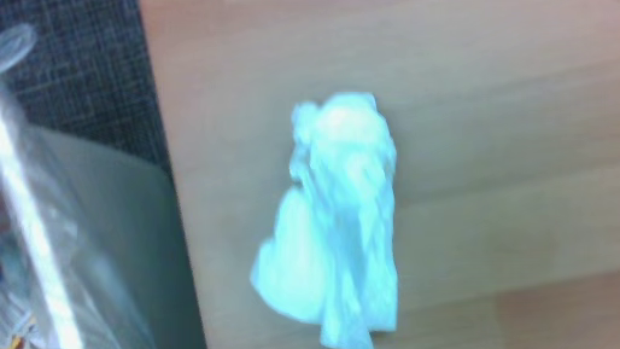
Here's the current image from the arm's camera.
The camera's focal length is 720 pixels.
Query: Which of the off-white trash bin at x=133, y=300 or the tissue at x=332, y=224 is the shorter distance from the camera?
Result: The tissue
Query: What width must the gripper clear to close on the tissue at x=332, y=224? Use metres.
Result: 0.051 metres
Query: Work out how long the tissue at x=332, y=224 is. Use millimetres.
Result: 102 millimetres
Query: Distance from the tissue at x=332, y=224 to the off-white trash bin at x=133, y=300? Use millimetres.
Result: 231 millimetres
